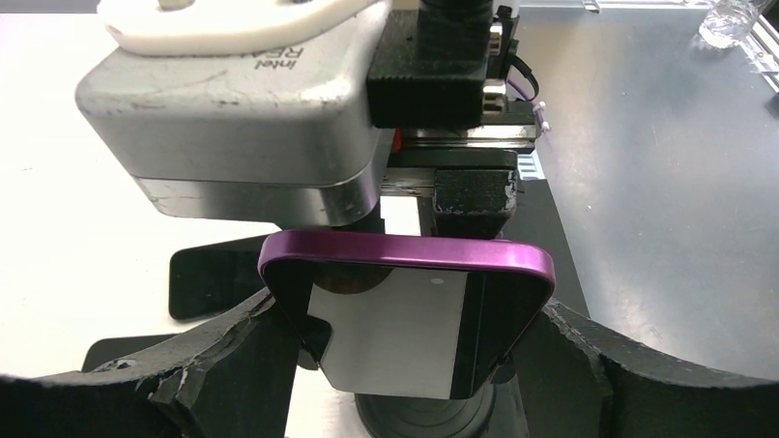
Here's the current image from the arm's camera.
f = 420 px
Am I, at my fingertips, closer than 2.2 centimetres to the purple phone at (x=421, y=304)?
No
